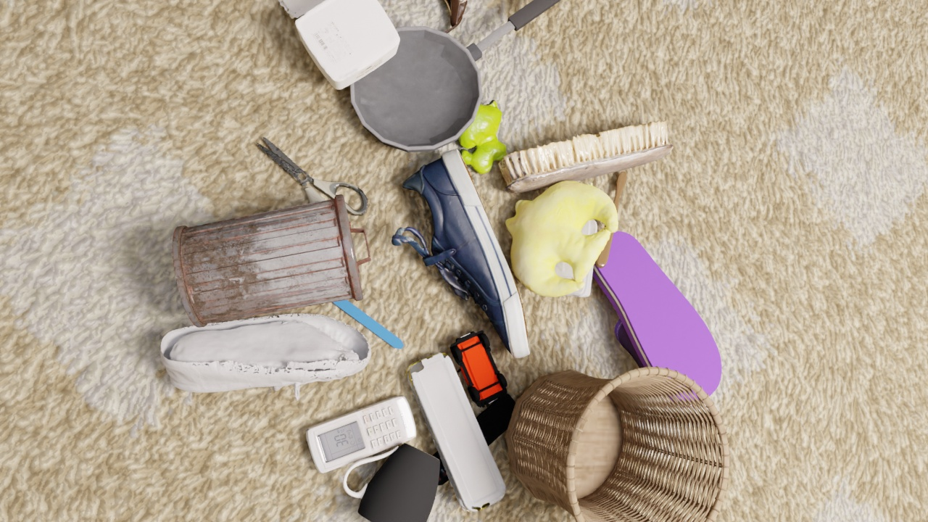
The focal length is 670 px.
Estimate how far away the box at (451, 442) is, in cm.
87.7
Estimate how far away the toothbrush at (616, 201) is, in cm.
97.6
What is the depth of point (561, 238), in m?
0.878
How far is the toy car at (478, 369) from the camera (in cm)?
90.1
